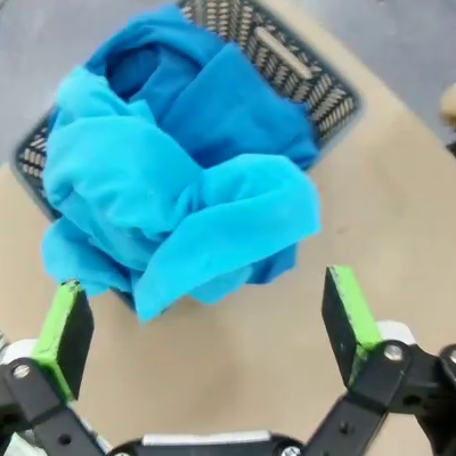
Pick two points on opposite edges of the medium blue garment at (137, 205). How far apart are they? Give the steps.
Real size ~ 22.0 cm
Opposite edges: (46, 165), (284, 270)
Apparent size = sqrt((284 - 46)**2 + (270 - 165)**2) = 260 px
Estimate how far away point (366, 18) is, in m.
1.459
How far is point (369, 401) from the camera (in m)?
0.080
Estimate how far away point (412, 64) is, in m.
1.431
